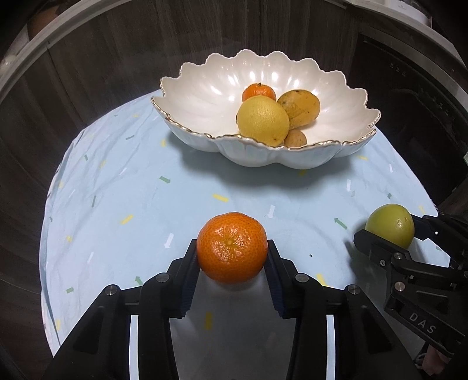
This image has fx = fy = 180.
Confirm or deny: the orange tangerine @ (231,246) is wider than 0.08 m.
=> no
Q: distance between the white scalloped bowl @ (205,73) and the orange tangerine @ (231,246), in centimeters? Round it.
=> Somewhere around 28 cm.
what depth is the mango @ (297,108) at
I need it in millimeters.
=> Somewhere near 183 mm.
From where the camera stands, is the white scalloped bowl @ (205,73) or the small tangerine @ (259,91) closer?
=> Looks like the small tangerine.
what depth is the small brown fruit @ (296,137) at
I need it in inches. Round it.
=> 7 in or so.
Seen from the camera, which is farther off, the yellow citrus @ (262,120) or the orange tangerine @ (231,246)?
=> The farther one is the yellow citrus.
